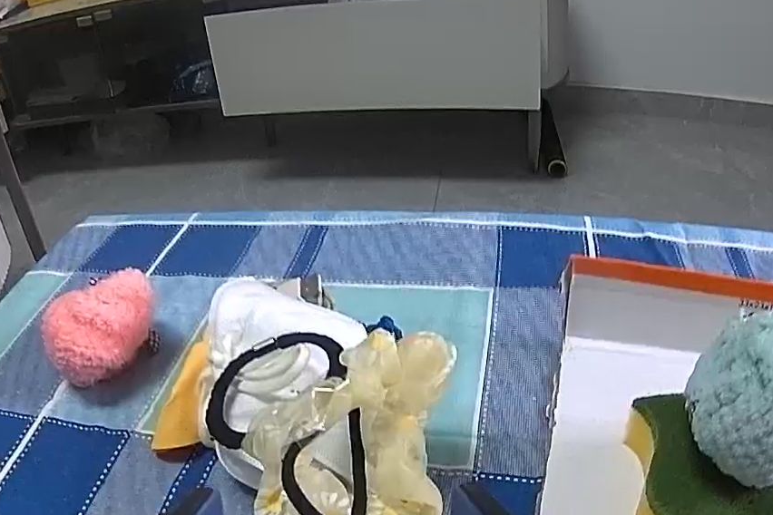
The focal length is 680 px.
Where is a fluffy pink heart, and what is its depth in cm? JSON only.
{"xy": [100, 327], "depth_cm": 32.8}
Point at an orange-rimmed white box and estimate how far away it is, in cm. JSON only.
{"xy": [766, 292], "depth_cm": 28.4}
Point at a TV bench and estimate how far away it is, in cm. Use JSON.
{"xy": [374, 56], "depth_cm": 111.7}
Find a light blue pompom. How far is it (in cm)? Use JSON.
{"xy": [770, 396], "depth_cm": 18.0}
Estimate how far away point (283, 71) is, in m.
1.167
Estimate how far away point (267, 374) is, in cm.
28.5
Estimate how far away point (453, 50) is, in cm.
108.2
